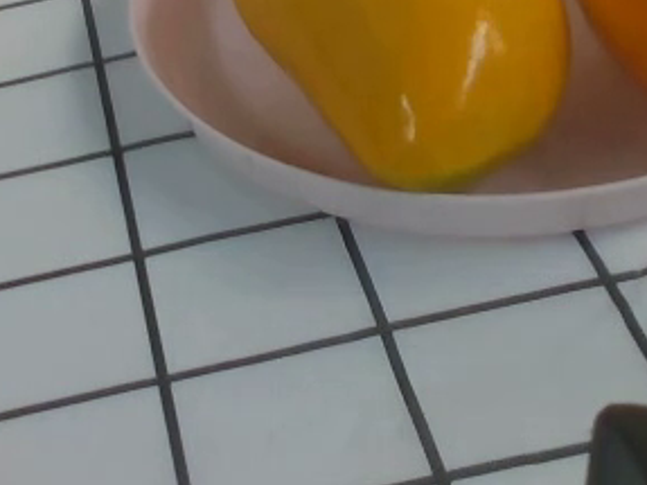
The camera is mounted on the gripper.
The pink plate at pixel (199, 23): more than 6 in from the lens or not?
Yes.

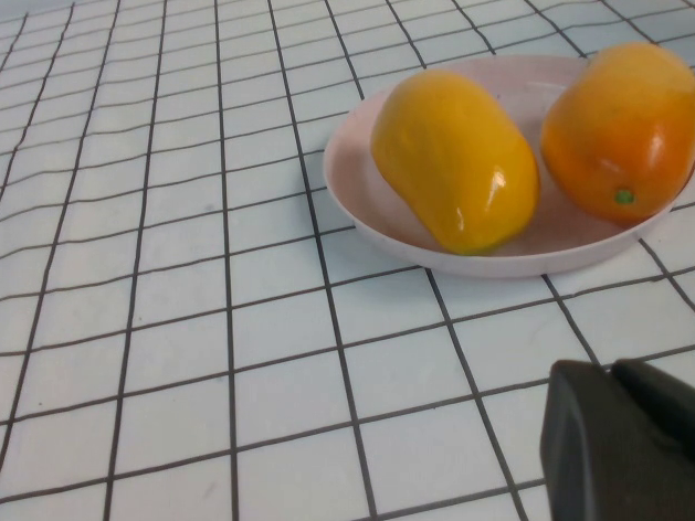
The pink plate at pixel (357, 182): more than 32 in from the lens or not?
No.

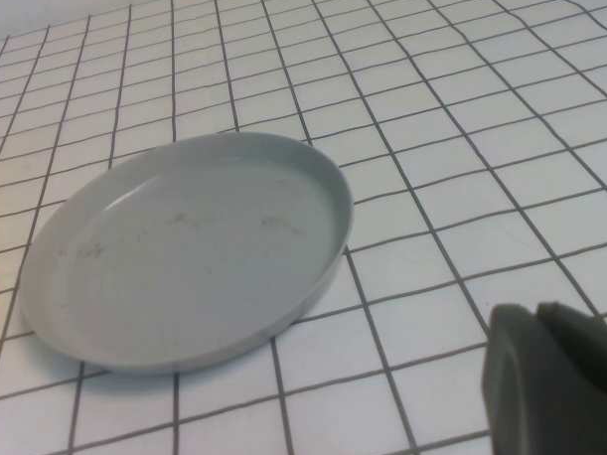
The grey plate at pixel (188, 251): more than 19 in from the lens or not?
No.

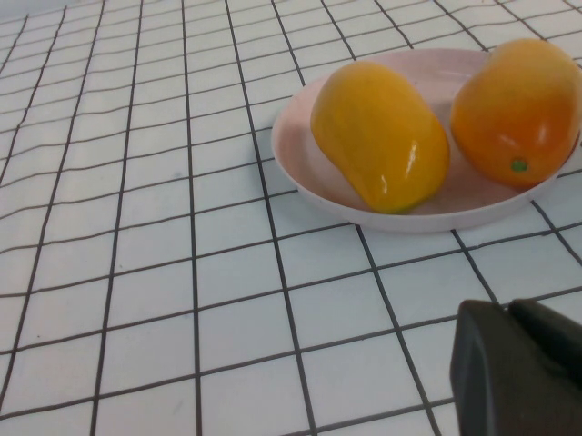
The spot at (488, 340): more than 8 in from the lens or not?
No.

